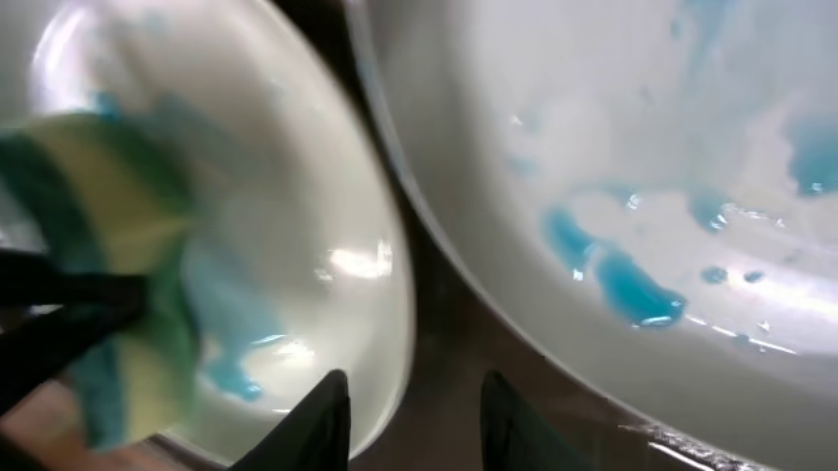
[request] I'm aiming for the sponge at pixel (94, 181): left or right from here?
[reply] left
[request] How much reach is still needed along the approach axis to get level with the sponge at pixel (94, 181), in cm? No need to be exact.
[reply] 5
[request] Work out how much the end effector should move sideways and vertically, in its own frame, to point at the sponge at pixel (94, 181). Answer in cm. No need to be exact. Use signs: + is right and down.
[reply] (-10, -3)
